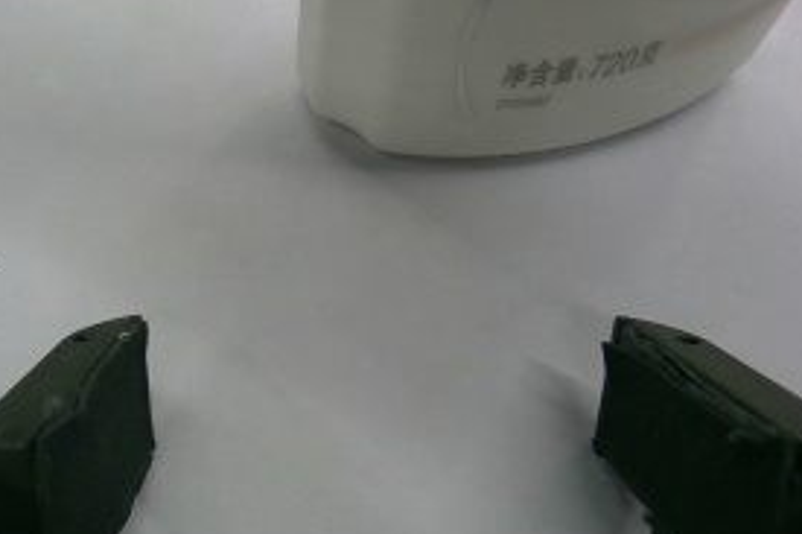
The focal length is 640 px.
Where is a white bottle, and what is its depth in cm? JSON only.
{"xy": [465, 62], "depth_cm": 10.7}
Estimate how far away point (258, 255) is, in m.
0.122
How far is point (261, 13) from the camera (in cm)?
15.3
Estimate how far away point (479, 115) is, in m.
0.117
